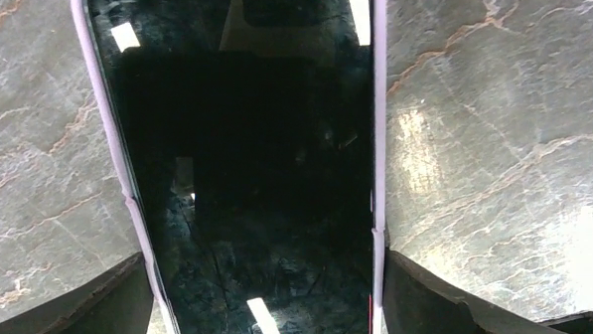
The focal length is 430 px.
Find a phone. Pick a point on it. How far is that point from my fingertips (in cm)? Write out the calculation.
Where the fingertips would meet: pixel (267, 262), depth: about 14.9 cm
Phone: pixel (242, 168), depth: about 12.5 cm
Forward = object depth - fingertip depth = 12.5 - 14.9 = -2.4 cm
Right of the fingertips: about -0.7 cm
Down from the fingertips: about -3.0 cm
Total distance = sqrt(forward^2 + right^2 + down^2) = sqrt((-2.4)^2 + (-0.7)^2 + (-3.0)^2) = 3.9 cm
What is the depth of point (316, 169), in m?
0.12
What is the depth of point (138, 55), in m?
0.11
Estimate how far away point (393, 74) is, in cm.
12.1
